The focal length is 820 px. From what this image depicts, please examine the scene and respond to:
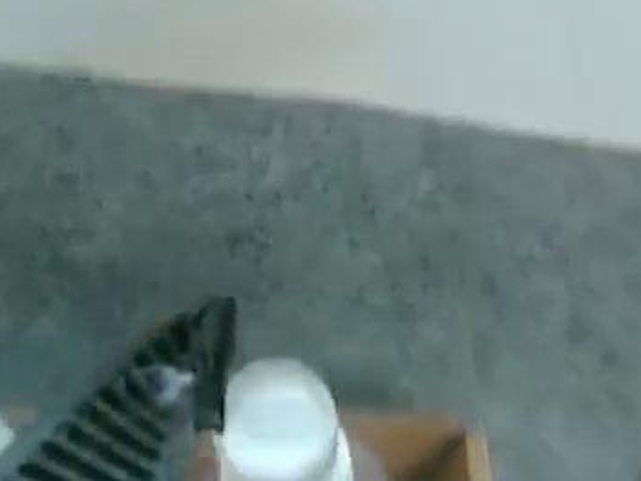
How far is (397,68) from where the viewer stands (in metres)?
0.312

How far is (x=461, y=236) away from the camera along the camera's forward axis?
0.304m

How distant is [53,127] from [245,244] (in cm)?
9.9

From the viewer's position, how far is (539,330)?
0.938 ft

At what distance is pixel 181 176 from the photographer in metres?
0.321

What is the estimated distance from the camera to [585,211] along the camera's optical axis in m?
0.310

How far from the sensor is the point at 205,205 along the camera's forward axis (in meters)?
0.314

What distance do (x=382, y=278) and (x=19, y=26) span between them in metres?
0.182

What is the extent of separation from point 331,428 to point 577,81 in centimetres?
21.8

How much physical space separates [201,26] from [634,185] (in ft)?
0.583

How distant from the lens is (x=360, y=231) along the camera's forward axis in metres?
0.306

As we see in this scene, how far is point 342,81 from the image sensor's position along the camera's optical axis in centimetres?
32.5

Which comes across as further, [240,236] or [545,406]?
[240,236]

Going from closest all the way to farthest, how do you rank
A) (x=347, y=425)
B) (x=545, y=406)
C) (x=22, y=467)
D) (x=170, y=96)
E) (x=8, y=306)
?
(x=22, y=467), (x=347, y=425), (x=545, y=406), (x=8, y=306), (x=170, y=96)

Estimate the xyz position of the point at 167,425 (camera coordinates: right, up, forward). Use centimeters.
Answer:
(-1.8, -2.1, 9.7)

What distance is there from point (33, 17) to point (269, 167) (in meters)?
0.114

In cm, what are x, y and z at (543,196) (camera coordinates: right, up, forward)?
(8.5, 1.7, 31.3)

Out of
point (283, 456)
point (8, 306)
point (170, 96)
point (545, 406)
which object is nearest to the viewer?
point (283, 456)

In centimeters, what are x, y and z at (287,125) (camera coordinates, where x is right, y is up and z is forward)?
(-1.3, 4.7, 33.1)

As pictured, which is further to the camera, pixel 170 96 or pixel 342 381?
pixel 170 96

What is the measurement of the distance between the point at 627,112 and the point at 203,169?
0.539 ft

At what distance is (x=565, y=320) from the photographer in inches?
11.34

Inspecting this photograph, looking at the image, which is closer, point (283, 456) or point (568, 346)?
point (283, 456)
